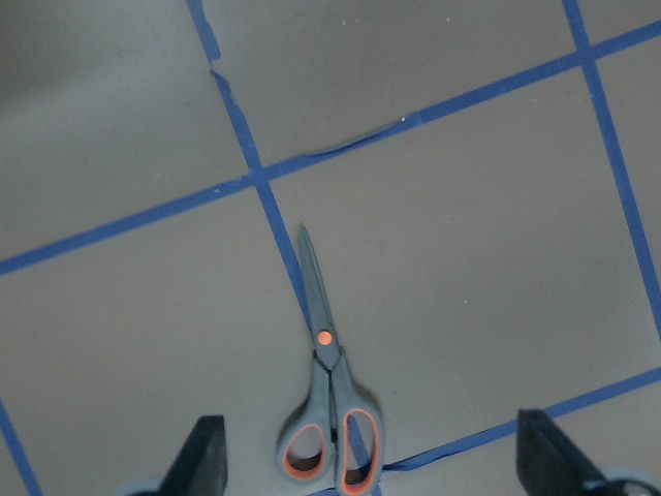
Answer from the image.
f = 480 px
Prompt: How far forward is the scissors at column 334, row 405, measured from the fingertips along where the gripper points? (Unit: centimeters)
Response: That'd be 18.1 centimeters.

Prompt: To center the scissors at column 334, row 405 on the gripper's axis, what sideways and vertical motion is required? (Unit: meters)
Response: Move the gripper 0.013 meters left and 0.075 meters down.

